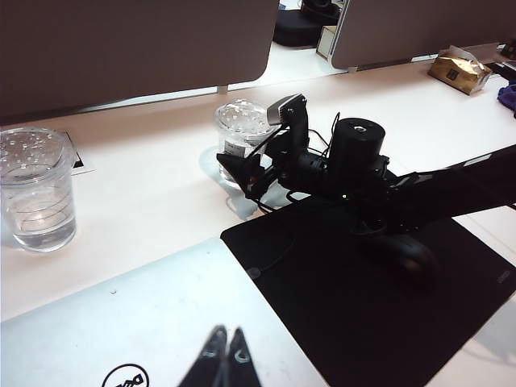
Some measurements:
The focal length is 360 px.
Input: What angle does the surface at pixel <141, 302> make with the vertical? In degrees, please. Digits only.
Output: 89
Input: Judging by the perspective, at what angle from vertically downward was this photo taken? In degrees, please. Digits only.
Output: 48
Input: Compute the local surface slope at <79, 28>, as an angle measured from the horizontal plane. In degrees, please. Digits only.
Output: 86
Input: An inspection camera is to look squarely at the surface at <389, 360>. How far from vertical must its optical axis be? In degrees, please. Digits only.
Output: 1
